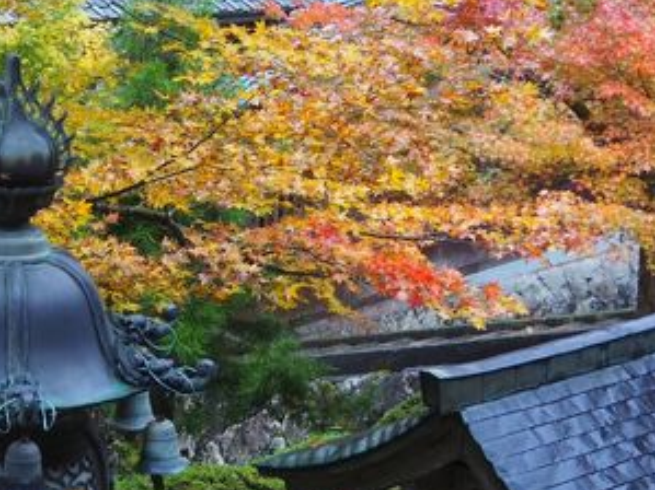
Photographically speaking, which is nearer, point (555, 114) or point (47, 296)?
point (47, 296)

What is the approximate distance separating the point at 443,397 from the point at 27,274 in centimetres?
396

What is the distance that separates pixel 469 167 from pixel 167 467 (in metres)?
8.40

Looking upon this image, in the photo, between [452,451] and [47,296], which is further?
[452,451]

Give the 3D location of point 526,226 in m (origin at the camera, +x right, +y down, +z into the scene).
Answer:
(1.25, -0.12, 8.50)

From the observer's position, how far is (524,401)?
7604 millimetres

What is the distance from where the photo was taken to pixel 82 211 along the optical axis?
632cm

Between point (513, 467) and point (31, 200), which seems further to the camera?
point (513, 467)

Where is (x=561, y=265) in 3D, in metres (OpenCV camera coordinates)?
(3.26, 0.28, 18.99)

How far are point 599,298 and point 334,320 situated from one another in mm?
5015

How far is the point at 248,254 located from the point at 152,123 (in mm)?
1176

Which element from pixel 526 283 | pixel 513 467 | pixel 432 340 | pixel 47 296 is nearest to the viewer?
pixel 47 296

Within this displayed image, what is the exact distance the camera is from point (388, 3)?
7038mm

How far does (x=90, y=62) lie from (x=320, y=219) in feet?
11.0

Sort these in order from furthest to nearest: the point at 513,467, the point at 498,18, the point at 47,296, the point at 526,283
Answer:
1. the point at 526,283
2. the point at 498,18
3. the point at 513,467
4. the point at 47,296

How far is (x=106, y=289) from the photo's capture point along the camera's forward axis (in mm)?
7447

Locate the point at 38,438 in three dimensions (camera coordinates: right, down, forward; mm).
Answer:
(-799, 538, 3616)

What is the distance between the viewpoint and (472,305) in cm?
853

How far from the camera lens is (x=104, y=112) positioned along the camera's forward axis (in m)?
7.60

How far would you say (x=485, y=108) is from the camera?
1269cm

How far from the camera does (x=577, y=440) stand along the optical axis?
765 centimetres

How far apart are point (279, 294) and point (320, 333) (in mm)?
7405

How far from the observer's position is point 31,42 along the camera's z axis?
11272mm
